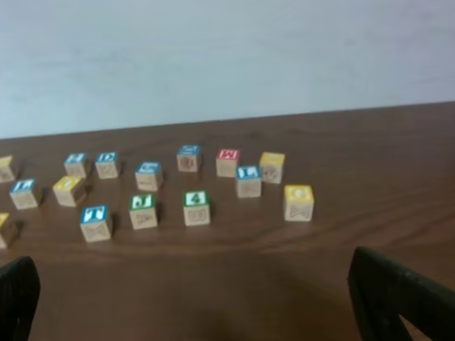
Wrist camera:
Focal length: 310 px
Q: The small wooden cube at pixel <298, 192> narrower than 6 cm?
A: yes
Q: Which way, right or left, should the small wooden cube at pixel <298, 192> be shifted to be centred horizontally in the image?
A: left
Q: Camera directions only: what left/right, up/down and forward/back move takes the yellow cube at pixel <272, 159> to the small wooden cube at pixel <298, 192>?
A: right 1.1 cm, down 4.1 cm and back 6.7 cm
